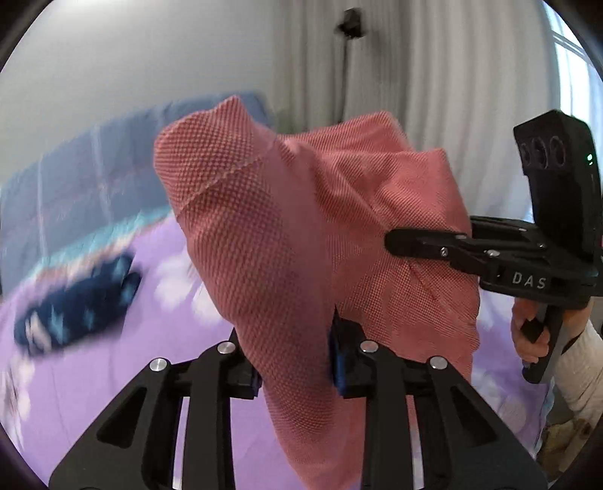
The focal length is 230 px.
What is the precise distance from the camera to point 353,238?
13.6 centimetres

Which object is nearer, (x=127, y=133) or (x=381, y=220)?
(x=381, y=220)

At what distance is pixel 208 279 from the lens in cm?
6.8

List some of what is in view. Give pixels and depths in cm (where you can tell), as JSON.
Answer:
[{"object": "purple flowered bedspread", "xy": [112, 376]}, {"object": "salmon-pink waffle-knit garment", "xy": [286, 233], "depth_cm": 7.2}]

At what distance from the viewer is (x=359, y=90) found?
3.196 ft

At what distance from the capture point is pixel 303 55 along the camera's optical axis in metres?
1.076

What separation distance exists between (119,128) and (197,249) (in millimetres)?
1061

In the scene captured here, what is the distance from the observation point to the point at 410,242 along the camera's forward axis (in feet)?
0.415

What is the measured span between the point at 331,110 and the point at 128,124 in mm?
1068

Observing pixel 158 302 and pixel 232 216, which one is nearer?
pixel 232 216

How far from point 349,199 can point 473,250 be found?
7.8cm

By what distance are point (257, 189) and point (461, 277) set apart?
0.139m

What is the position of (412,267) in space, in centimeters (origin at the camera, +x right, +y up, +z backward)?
(7.2, -1.4, -13.5)

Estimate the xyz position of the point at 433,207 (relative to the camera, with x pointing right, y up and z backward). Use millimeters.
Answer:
(86, 24, -131)

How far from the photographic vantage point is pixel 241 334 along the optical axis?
69mm

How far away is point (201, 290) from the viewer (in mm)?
338

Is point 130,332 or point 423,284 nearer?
point 423,284

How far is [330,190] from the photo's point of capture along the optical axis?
0.133m
